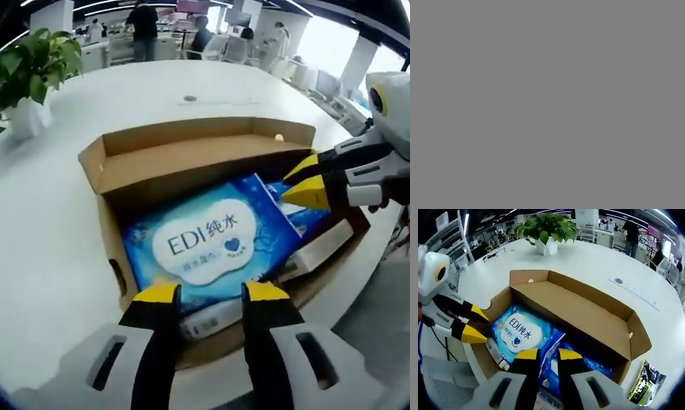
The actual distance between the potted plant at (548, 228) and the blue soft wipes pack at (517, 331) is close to 0.52 m.
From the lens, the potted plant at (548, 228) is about 0.38 m away.
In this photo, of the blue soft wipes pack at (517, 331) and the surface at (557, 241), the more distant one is the surface at (557, 241).
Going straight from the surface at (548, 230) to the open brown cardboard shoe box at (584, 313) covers 0.48 m.
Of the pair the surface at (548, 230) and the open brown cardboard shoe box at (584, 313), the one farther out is the surface at (548, 230).
